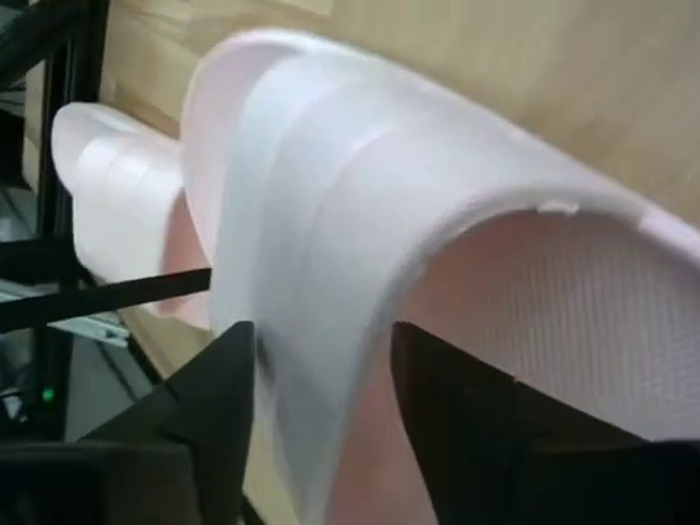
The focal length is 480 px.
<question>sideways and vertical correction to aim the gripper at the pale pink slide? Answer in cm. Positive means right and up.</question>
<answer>0.5, 3.3</answer>
